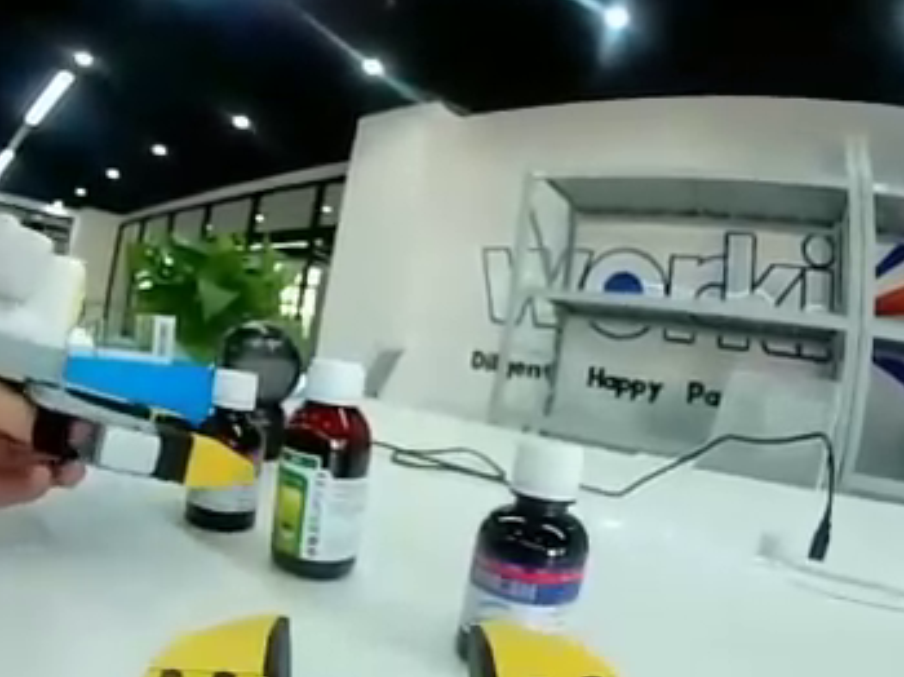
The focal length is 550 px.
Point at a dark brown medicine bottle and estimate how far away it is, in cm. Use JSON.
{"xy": [316, 499], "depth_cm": 26.8}
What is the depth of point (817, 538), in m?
0.357
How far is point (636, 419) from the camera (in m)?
2.517
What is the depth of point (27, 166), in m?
5.209
